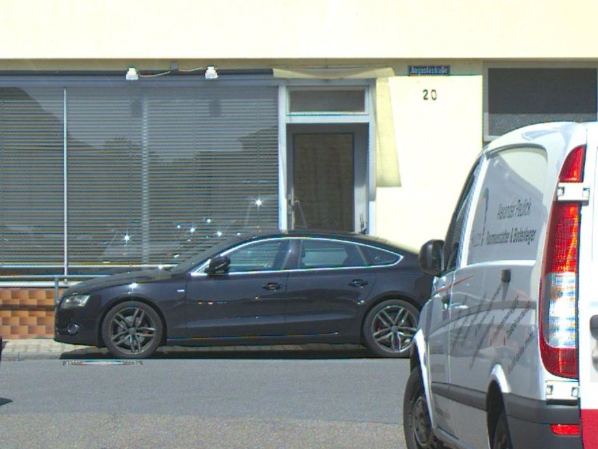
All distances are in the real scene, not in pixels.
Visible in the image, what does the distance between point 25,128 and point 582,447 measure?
23342mm

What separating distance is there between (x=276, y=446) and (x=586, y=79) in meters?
14.3

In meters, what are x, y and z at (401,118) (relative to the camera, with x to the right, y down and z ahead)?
(1.22, -1.26, 28.08)

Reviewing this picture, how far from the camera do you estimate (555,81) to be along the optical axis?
1122 inches

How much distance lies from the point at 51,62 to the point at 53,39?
0.98 ft

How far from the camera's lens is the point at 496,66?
28.1 metres

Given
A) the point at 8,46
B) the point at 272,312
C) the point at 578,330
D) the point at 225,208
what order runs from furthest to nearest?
the point at 225,208
the point at 8,46
the point at 272,312
the point at 578,330

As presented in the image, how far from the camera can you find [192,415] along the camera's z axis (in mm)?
17645

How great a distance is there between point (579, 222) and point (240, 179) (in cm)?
2300

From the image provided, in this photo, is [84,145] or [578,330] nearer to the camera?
[578,330]

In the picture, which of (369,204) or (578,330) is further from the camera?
(369,204)

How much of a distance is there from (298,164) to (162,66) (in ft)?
15.0

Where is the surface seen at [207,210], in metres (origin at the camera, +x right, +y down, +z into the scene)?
(-1.09, -0.17, 28.09)

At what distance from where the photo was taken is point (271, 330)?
82.2 feet

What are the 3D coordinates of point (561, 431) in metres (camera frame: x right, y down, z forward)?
(1.01, 0.79, 9.11)

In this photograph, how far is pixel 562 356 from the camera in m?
9.24

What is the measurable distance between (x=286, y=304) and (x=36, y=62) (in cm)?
492

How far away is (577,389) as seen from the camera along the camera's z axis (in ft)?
30.0

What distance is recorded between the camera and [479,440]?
11.5 metres

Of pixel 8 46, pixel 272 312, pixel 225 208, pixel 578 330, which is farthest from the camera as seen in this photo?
pixel 225 208

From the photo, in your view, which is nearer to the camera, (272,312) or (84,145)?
(272,312)

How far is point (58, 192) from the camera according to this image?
31.9m

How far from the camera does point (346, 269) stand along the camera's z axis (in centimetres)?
2522
